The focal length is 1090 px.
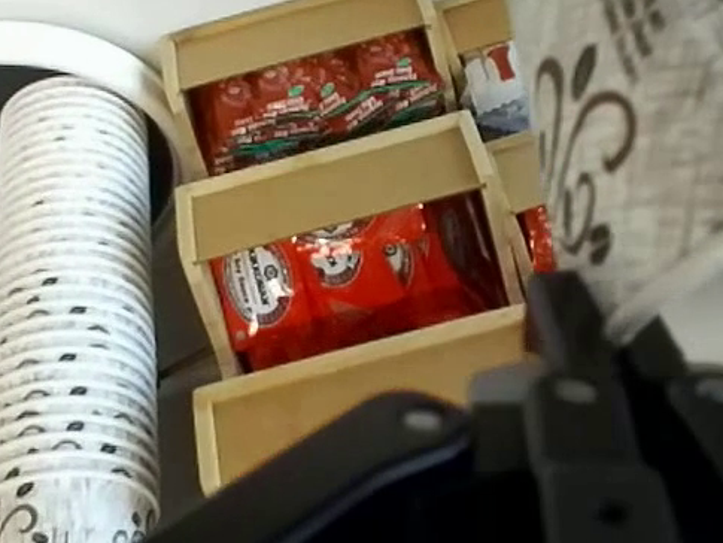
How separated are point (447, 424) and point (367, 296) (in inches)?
17.96

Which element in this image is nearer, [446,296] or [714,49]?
[714,49]

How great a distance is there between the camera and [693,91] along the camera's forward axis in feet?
0.477

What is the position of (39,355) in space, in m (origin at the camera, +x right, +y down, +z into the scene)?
(-0.155, 0.040, 0.532)

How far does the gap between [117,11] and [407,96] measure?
18.2cm

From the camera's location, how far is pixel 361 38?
642 mm

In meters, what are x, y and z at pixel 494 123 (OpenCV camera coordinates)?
(0.076, -0.086, 0.625)

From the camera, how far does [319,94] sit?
0.638 metres

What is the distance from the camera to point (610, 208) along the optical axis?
0.498 feet

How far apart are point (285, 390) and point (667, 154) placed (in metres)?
0.364

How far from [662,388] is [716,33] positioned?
5.1 centimetres

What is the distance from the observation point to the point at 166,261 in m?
0.710

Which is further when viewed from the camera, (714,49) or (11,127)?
(11,127)

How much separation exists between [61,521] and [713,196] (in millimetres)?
399

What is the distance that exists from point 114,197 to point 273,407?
0.189 meters

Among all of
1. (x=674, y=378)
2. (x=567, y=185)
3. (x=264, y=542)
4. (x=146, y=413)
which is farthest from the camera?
(x=146, y=413)

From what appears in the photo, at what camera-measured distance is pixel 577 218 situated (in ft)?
0.525

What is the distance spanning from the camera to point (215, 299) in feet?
1.882

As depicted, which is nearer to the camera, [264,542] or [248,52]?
[264,542]

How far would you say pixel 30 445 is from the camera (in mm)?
500

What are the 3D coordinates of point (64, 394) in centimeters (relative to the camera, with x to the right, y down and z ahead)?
(-13.9, 5.7, 51.8)

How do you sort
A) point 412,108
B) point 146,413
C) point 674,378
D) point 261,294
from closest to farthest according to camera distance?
1. point 674,378
2. point 146,413
3. point 261,294
4. point 412,108

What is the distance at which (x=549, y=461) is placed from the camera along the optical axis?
10.8 cm
